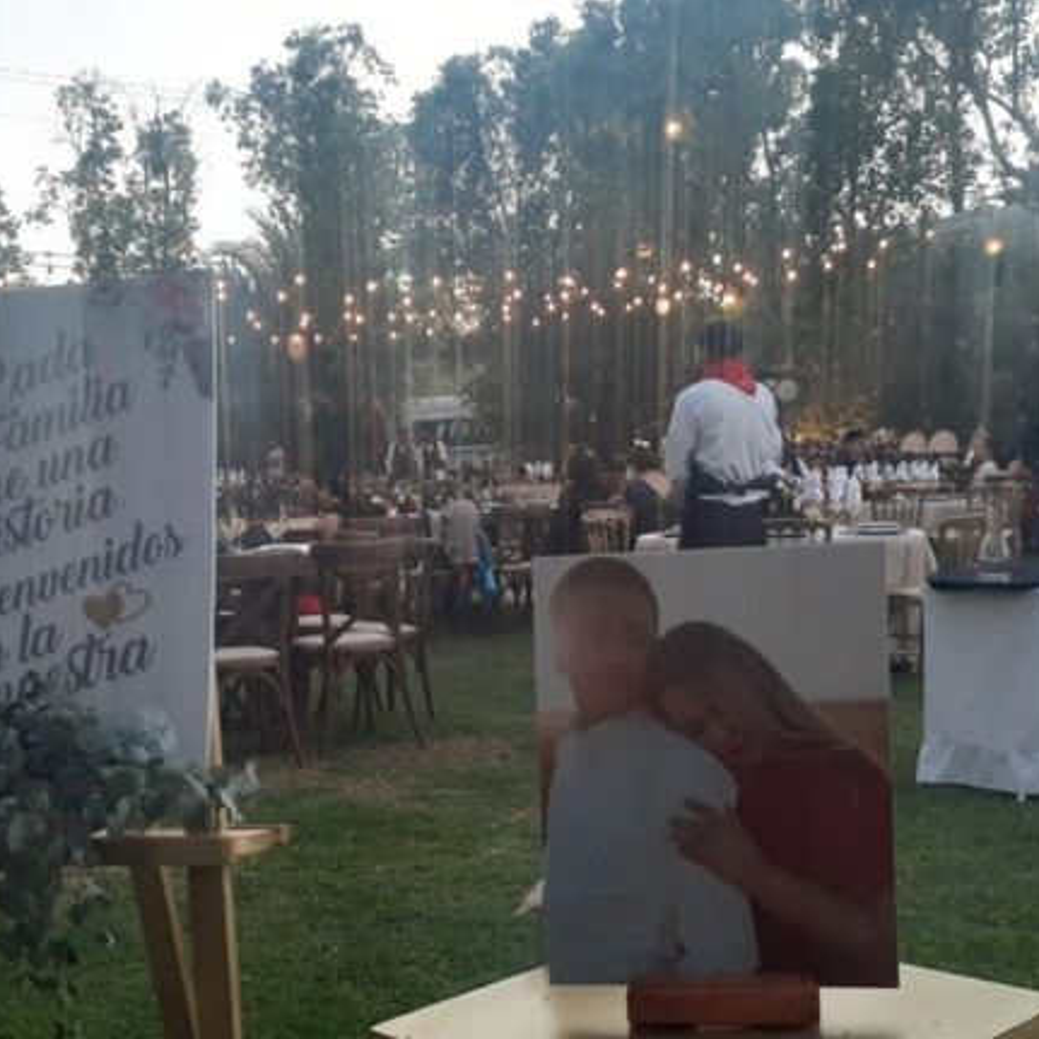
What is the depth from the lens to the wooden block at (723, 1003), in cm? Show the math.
Edge pixels: (626, 1003), (820, 1003)
Physical size across the view ≈ 23.7 cm
Size in pixels = 820 − 626 = 194 px
Focal length ≈ 1370 px
Depth = focal length × physical size ÷ size in pixels = 1370 × 23.7 ÷ 194 = 167.4 cm
